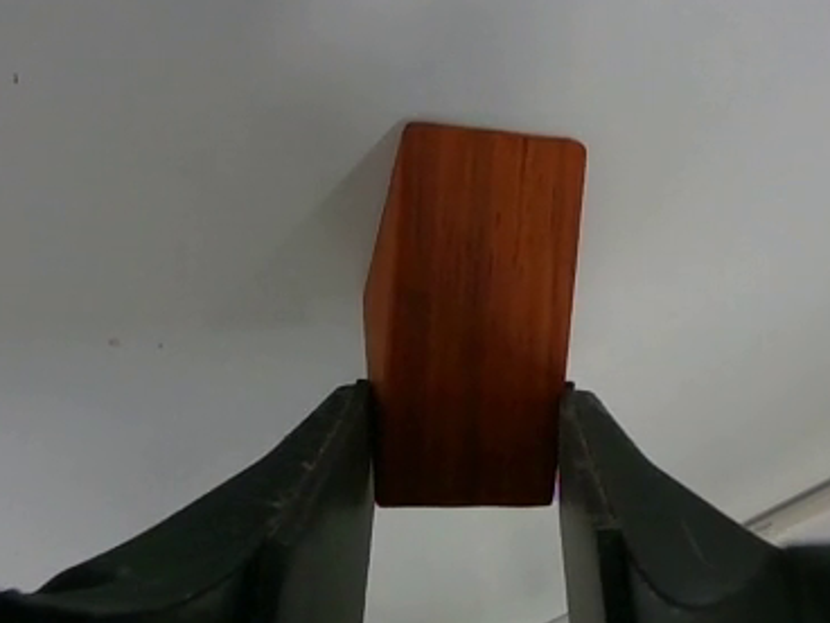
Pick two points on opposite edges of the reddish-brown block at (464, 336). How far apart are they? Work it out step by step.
Real size ≈ 6.0 cm
Endpoints: (448, 504), (485, 131)
Size in pixels = √((485 − 448)² + (504 − 131)²) = 375 px
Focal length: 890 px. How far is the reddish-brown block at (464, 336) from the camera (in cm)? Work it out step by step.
Depth = focal length × real size ÷ size in pixels = 890 × 6.0 ÷ 375 = 14.2 cm
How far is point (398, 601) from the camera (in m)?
0.273
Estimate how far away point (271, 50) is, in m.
0.120
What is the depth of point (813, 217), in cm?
16.4
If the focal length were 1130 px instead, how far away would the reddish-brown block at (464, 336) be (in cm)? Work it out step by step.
Depth = focal length × real size ÷ size in pixels = 1130 × 6.0 ÷ 375 = 18.1 cm
